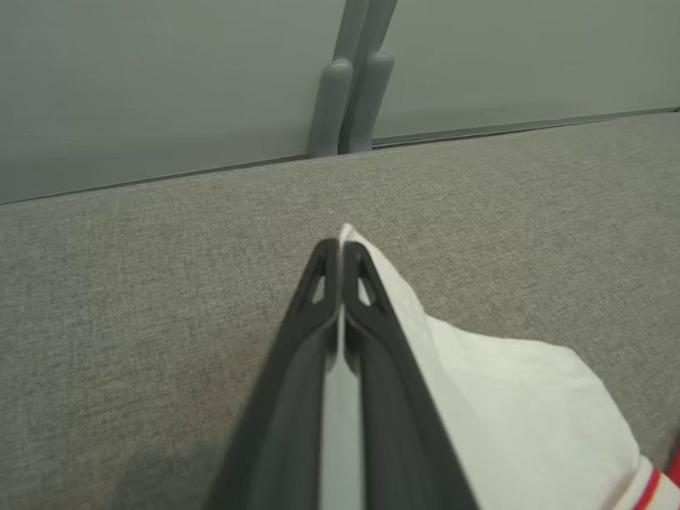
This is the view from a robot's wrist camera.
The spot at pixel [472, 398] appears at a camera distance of six inches.
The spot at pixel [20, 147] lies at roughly thirteen inches from the camera.
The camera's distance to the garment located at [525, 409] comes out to five inches.
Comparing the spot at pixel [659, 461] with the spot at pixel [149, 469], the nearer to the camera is the spot at pixel [149, 469].
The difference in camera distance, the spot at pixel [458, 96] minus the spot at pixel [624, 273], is fourteen inches.
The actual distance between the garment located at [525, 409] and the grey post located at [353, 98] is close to sixteen inches.
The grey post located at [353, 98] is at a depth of eighteen inches.
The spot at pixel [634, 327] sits seven inches from the camera.
